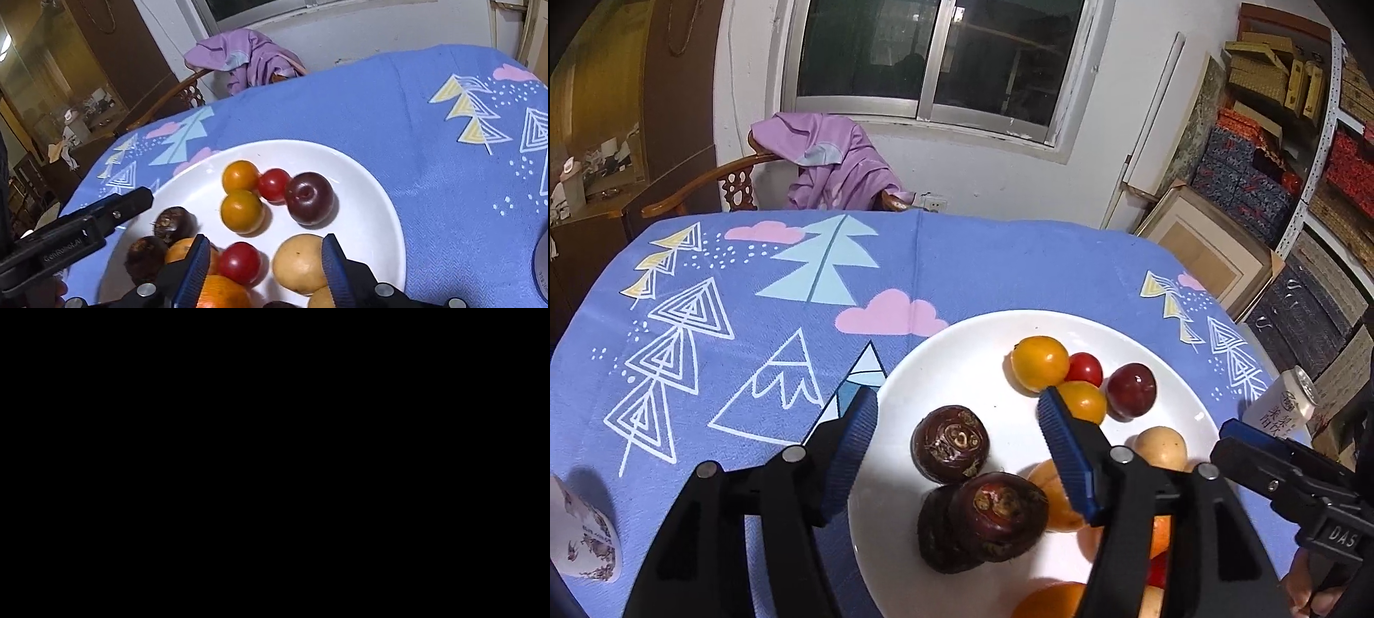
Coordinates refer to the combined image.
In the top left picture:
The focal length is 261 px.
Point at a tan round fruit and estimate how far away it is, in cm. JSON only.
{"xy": [299, 268], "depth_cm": 15.1}
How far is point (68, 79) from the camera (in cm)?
108.0
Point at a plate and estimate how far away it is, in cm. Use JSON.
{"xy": [374, 191], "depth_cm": 17.1}
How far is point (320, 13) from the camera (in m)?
0.997
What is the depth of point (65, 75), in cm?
105.2
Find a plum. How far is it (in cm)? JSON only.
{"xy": [309, 198], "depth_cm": 18.4}
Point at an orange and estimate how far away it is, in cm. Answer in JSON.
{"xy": [219, 306], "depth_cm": 13.6}
